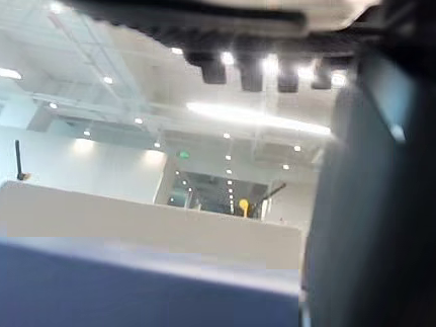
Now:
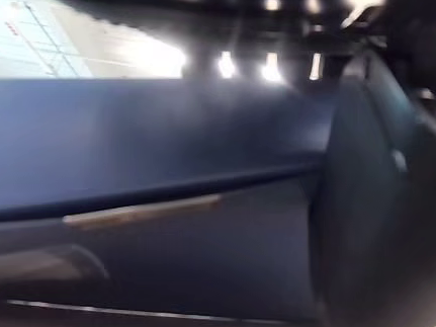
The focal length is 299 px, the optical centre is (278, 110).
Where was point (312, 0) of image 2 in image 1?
moved
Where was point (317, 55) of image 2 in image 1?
on the gripper
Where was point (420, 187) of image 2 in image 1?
on the gripper
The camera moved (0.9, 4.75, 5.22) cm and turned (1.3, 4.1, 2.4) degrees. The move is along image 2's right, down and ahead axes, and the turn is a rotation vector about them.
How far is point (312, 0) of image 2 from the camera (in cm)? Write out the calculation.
Same point in image 1: it moved, so can't triangulate
Estimated depth ≈ 5.1 cm
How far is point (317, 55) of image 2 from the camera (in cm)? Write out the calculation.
Same point in image 1: it moves with the camera, so can't triangulate
Estimated depth ≈ 5.9 cm
